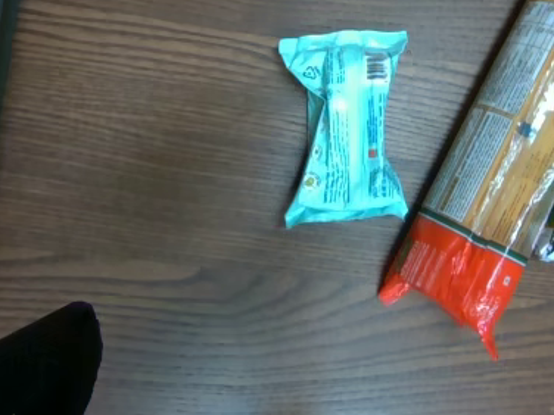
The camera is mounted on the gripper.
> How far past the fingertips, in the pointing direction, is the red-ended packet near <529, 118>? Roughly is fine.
21 cm
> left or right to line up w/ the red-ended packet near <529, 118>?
right
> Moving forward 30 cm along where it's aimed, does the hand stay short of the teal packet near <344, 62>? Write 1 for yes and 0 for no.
0
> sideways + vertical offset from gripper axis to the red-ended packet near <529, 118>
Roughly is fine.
right by 12 cm and down by 4 cm
